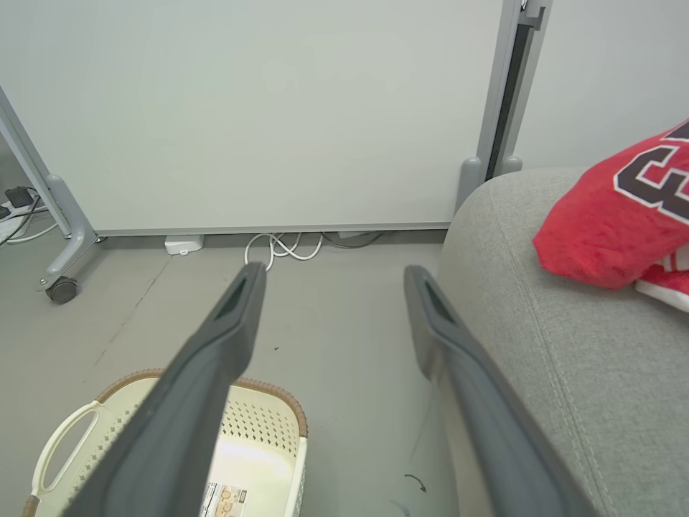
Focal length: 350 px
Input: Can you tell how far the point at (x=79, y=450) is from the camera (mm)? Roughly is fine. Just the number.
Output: 415
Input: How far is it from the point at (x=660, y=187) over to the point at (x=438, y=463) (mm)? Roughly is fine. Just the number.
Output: 450
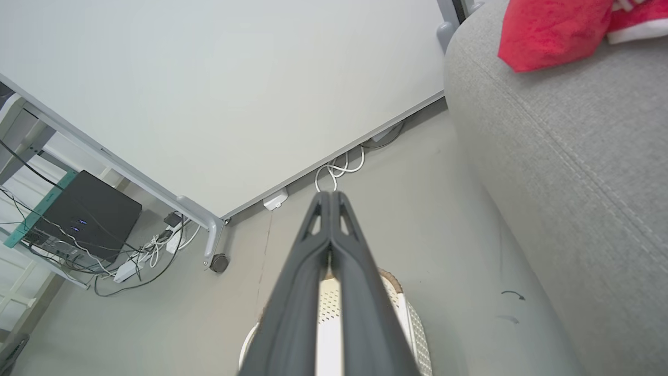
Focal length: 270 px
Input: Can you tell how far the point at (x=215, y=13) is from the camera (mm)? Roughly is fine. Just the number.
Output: 574
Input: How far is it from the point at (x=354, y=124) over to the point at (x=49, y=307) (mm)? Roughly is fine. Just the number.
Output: 2755
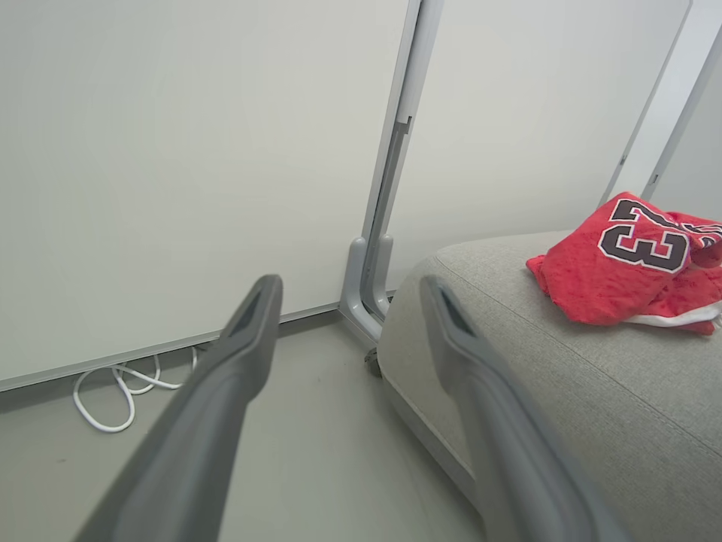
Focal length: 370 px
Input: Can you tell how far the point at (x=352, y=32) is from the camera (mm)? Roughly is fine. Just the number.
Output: 570
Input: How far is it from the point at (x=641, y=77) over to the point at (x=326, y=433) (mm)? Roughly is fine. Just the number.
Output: 1359
